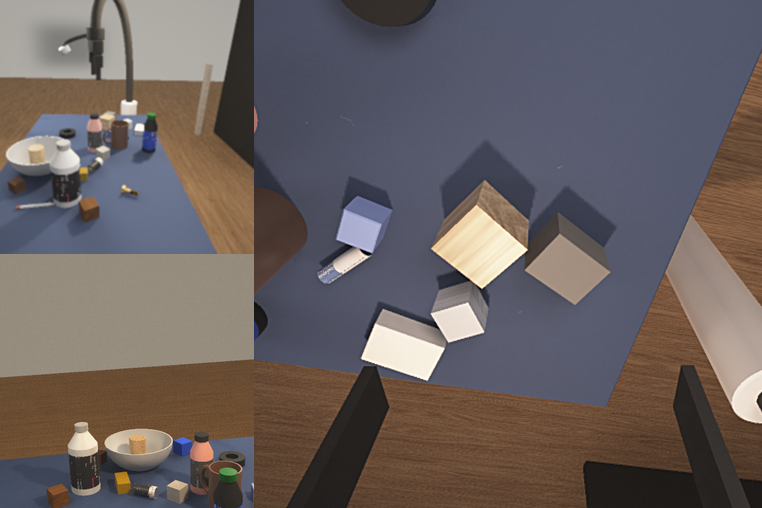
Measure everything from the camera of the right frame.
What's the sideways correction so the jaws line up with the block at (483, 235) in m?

Left 0.043m.

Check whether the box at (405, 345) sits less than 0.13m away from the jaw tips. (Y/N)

N.

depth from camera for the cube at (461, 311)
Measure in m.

0.346m.

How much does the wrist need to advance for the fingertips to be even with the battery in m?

0.193m.

